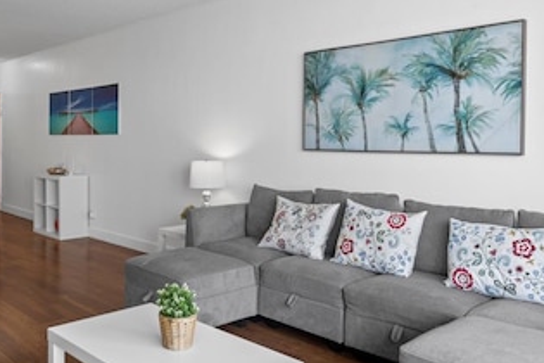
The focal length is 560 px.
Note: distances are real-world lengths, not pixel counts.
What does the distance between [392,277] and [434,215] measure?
462 millimetres

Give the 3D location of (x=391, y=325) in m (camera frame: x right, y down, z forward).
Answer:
(0.57, 0.71, 3.07)

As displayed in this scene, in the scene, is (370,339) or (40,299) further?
(40,299)

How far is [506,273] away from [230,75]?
2.65 metres

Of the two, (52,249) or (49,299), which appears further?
(52,249)

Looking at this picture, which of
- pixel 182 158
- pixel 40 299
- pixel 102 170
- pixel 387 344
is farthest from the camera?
pixel 102 170

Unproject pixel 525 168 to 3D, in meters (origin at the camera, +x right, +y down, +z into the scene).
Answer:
(1.36, -0.09, 3.38)

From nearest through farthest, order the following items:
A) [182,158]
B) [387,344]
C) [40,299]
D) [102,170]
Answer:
[387,344], [40,299], [182,158], [102,170]

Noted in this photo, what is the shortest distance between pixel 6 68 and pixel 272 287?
6.61m

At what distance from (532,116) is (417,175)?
0.75 meters

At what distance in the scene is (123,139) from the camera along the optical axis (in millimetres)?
5959

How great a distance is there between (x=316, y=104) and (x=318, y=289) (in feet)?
4.73

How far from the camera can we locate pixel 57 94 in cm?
695

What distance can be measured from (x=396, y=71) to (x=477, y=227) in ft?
3.73

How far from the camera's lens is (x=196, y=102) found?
510 centimetres

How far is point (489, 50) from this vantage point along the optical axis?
341 cm

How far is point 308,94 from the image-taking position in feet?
13.9

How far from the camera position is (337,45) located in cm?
406

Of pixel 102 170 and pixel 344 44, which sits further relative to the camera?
pixel 102 170

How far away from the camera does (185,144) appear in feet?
17.2

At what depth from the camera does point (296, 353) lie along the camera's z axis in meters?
3.35

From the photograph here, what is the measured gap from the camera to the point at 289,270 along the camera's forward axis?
3.51 meters

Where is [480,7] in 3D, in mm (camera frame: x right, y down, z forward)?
(1190, -1018, 3427)
